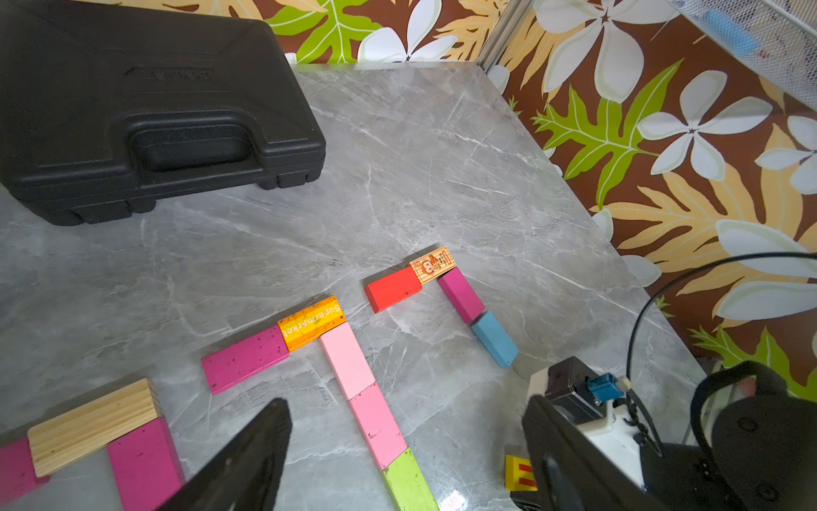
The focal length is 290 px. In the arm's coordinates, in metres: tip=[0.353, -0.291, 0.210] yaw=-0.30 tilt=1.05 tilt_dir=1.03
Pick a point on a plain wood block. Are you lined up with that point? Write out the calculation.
Plain wood block: pixel (81, 432)
Going straight down, the gripper lands at: (320, 424)
Gap right in the picture ≈ -0.156 m
Gap up in the picture ≈ -0.004 m
Picture right, in the arm's axes = (cos(yaw), sin(yaw)) = (cos(-0.30), sin(-0.30)) = (0.955, -0.296)
Picture up, in the arm's axes = (-sin(yaw), cos(yaw)) = (0.296, 0.955)
Move = gap right · picture right + gap up · picture up = -0.156 · (0.955, -0.296) + (-0.004) · (0.296, 0.955) = (-0.150, 0.042) m
Target = tip + move = (0.353, -0.291) + (-0.150, 0.042) = (0.203, -0.249) m
Distance to move = √((-0.150)² + 0.042²) = 0.156 m
Lined up (within 0.02 m)? 0.156 ≥ 0.02, so no
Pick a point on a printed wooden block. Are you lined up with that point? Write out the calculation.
Printed wooden block: pixel (319, 318)
Going straight down, the gripper lands at: (320, 424)
Gap right in the picture ≈ -0.015 m
Gap up in the picture ≈ 0.083 m
Picture right, in the arm's axes = (cos(yaw), sin(yaw)) = (cos(-0.30), sin(-0.30)) = (0.955, -0.296)
Picture up, in the arm's axes = (-sin(yaw), cos(yaw)) = (0.296, 0.955)
Move = gap right · picture right + gap up · picture up = -0.015 · (0.955, -0.296) + 0.083 · (0.296, 0.955) = (0.010, 0.084) m
Target = tip + move = (0.353, -0.291) + (0.010, 0.084) = (0.363, -0.207) m
Distance to move = √(0.010² + 0.084²) = 0.085 m
Lined up (within 0.02 m)? 0.085 ≥ 0.02, so no
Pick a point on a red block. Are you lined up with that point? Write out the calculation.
Red block: pixel (387, 291)
Going straight down, the gripper lands at: (320, 424)
Gap right in the picture ≈ 0.051 m
Gap up in the picture ≈ 0.118 m
Picture right, in the arm's axes = (cos(yaw), sin(yaw)) = (cos(-0.30), sin(-0.30)) = (0.955, -0.296)
Picture up, in the arm's axes = (-sin(yaw), cos(yaw)) = (0.296, 0.955)
Move = gap right · picture right + gap up · picture up = 0.051 · (0.955, -0.296) + 0.118 · (0.296, 0.955) = (0.084, 0.098) m
Target = tip + move = (0.353, -0.291) + (0.084, 0.098) = (0.437, -0.193) m
Distance to move = √(0.084² + 0.098²) = 0.129 m
Lined up (within 0.02 m)? 0.129 ≥ 0.02, so no
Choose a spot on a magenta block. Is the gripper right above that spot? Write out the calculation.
Magenta block: pixel (262, 350)
Going straight down, the gripper lands at: (320, 424)
Gap right in the picture ≈ -0.059 m
Gap up in the picture ≈ 0.052 m
Picture right, in the arm's axes = (cos(yaw), sin(yaw)) = (cos(-0.30), sin(-0.30)) = (0.955, -0.296)
Picture up, in the arm's axes = (-sin(yaw), cos(yaw)) = (0.296, 0.955)
Move = gap right · picture right + gap up · picture up = -0.059 · (0.955, -0.296) + 0.052 · (0.296, 0.955) = (-0.041, 0.067) m
Target = tip + move = (0.353, -0.291) + (-0.041, 0.067) = (0.312, -0.224) m
Distance to move = √((-0.041)² + 0.067²) = 0.079 m
Lined up (within 0.02 m)? 0.079 ≥ 0.02, so no
